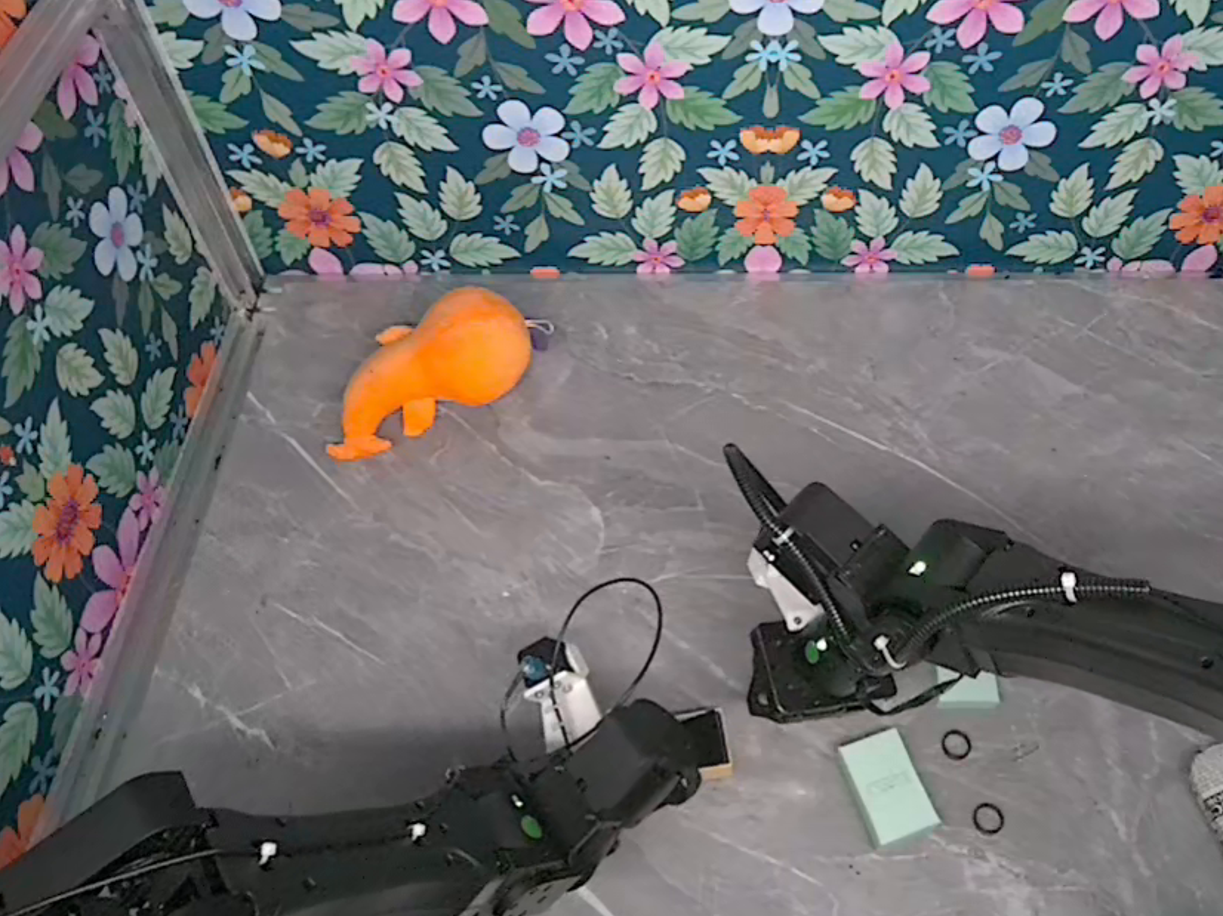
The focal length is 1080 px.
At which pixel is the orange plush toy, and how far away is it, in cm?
(473, 347), 108.3 cm
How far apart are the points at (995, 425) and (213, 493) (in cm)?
78.1
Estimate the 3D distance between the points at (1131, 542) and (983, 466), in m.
0.153
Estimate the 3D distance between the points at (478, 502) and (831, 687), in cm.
44.5
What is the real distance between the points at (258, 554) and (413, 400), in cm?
20.4
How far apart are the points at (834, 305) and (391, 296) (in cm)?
50.1
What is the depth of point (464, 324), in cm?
106.9
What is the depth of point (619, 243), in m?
1.230
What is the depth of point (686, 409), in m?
1.118
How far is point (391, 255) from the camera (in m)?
1.239
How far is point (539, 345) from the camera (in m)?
1.123
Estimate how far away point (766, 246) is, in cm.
123.9
